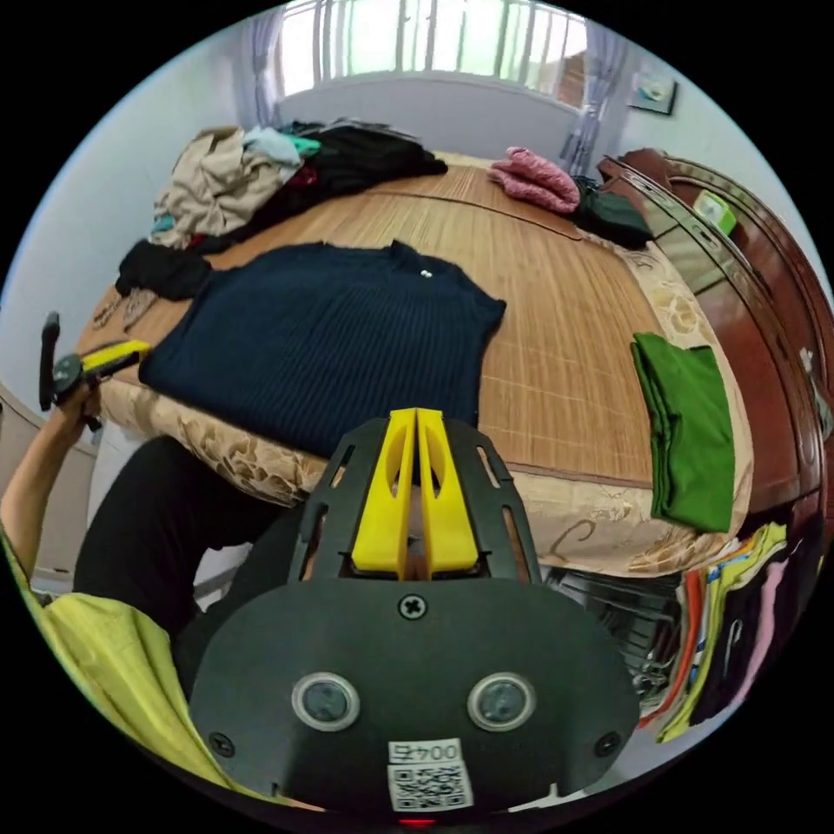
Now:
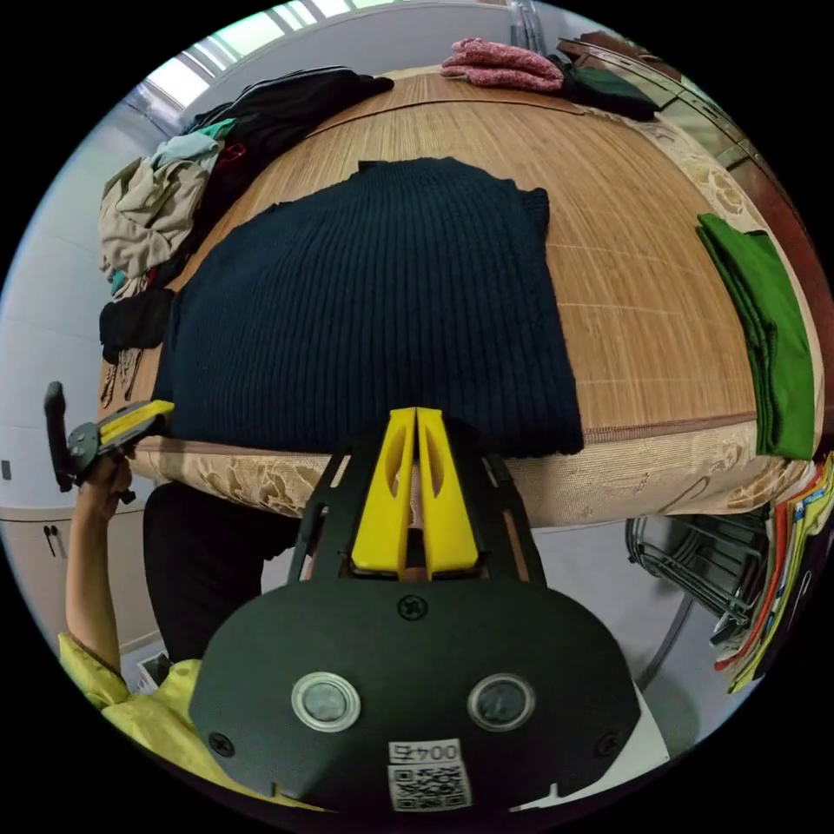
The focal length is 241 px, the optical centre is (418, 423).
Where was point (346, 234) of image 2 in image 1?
[363, 291]
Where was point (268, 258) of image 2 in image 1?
[303, 282]
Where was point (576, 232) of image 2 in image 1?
[517, 334]
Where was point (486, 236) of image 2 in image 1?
[451, 323]
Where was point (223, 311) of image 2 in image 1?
[254, 304]
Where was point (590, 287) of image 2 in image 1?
[512, 371]
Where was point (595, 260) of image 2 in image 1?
[523, 354]
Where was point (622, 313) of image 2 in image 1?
[531, 391]
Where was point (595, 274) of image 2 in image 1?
[519, 363]
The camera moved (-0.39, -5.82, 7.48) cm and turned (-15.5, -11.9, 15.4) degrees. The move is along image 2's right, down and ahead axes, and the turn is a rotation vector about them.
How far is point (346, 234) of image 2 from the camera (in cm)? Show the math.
Match in image 1: (363, 291)
Lens distortion: too large to triangulate
Depth: about 18.8 cm
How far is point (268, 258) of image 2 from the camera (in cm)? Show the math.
Match in image 1: (303, 282)
Lens distortion: too large to triangulate
Depth: about 20.7 cm
